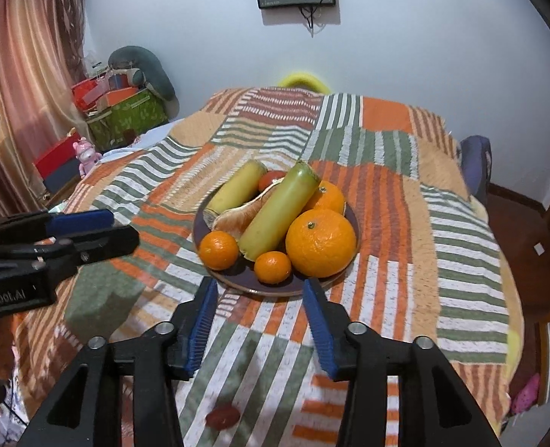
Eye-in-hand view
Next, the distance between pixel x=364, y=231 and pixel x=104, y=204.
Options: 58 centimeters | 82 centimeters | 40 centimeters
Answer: 40 centimeters
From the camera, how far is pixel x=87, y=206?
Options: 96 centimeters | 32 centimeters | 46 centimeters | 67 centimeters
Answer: 32 centimeters
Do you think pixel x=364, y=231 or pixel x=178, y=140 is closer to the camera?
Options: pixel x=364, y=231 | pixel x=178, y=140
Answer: pixel x=364, y=231
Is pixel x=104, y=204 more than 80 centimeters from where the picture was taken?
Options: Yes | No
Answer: No
